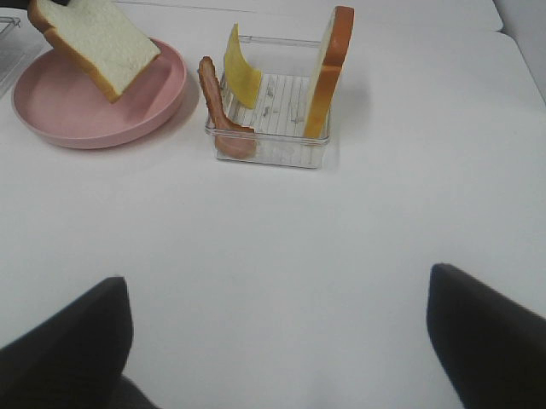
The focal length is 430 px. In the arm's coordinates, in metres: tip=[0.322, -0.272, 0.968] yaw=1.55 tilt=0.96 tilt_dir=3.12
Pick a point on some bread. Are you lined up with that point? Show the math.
Bread: at (91, 31)
Going straight down, the gripper lands: below the image
Offset right in the image ≈ -0.188 m
Offset up in the image ≈ 0.360 m
Image right, in the arm's axes = (cos(yaw), sin(yaw)) = (cos(1.55), sin(1.55)) = (0.021, 1.000)
Image up, in the arm's axes = (-sin(yaw), cos(yaw)) = (-1.000, 0.021)
Move = offset right × image right + offset up × image up = -0.188 × (0.021, 1.000) + 0.360 × (-1.000, 0.021) = (-0.364, -0.180) m
Target = tip + move = (0.322, -0.272) + (-0.364, -0.180) = (-0.042, -0.452) m
Length of the move = √((-0.364)² + (-0.180)²) = 0.406 m
Lined up (within 0.02 m)? 0.406 ≥ 0.02, so no
